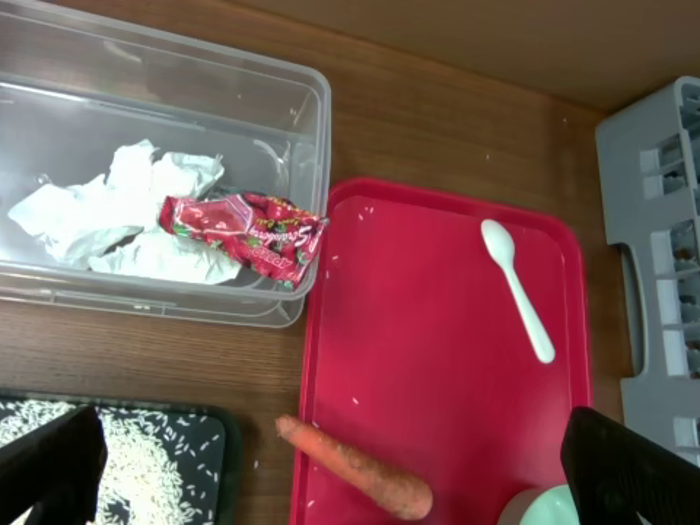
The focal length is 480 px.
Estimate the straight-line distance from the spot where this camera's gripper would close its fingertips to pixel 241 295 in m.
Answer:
0.245

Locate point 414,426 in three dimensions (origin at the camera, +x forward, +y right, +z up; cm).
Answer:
(43.2, 5.9, -14.9)

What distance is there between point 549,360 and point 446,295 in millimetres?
127

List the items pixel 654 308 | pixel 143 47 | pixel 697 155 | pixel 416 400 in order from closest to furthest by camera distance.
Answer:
pixel 143 47
pixel 416 400
pixel 654 308
pixel 697 155

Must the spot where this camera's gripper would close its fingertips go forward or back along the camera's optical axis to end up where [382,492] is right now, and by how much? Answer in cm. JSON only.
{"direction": "forward", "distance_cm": 28.3}

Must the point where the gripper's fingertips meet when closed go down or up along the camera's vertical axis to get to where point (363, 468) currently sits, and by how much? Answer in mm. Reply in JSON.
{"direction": "down", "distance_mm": 132}

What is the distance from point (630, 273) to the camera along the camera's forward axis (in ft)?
1.759

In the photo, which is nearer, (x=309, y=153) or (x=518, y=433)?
(x=309, y=153)

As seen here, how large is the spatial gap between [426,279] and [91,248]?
0.298 metres

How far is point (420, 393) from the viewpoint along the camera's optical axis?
441mm

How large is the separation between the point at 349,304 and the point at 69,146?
28.0 cm

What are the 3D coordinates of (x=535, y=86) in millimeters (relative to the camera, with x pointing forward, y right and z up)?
(571, 223, 211)

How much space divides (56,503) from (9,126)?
1.367ft

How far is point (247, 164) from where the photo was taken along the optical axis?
441 millimetres

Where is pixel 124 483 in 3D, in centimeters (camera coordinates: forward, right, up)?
(35.0, -17.1, -16.7)

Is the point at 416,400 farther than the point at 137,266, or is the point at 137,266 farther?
the point at 416,400

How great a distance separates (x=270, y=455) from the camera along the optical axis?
15.36 inches

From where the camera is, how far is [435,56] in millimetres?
537

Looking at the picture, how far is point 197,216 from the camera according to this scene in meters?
0.357

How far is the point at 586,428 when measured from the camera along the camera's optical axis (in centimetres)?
8.8

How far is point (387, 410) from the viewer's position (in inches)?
16.84

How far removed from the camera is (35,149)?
38.8cm

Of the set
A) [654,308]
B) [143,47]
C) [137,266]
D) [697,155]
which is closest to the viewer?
[143,47]

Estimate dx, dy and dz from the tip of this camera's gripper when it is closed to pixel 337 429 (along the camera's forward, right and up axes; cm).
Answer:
(31.5, -0.8, -11.1)

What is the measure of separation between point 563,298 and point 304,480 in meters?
0.329

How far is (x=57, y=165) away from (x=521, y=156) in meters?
0.472

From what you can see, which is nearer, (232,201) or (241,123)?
(232,201)
